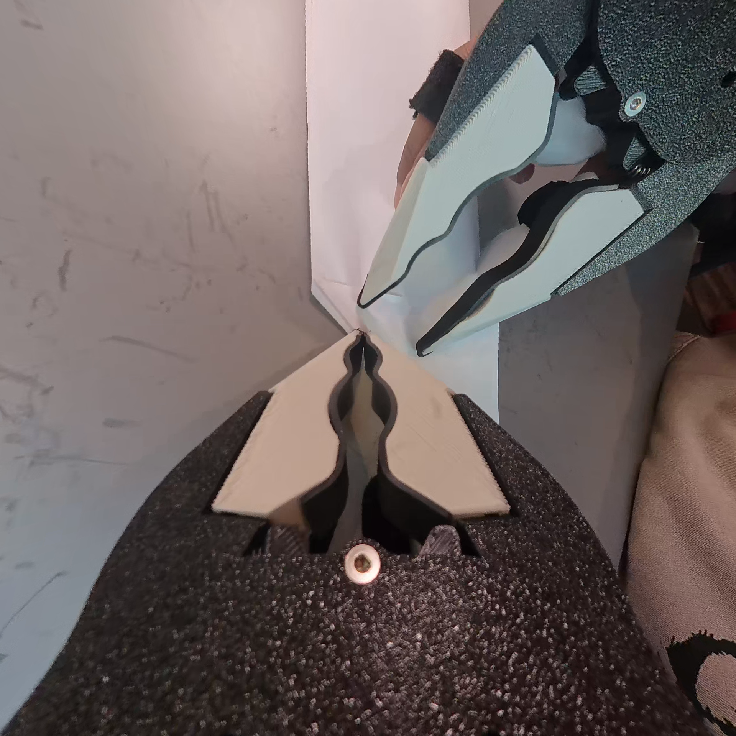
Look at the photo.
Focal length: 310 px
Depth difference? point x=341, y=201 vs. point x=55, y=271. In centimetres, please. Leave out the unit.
5.4
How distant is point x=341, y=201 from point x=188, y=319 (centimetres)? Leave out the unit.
9.7
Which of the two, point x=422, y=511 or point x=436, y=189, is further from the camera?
point x=436, y=189
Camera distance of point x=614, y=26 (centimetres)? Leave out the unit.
8.8
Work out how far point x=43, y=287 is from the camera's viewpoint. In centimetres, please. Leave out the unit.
10.7
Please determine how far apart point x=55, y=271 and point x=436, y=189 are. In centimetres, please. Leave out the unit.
14.0
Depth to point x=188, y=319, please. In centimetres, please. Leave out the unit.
12.5
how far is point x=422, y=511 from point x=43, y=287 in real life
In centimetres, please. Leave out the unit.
14.3
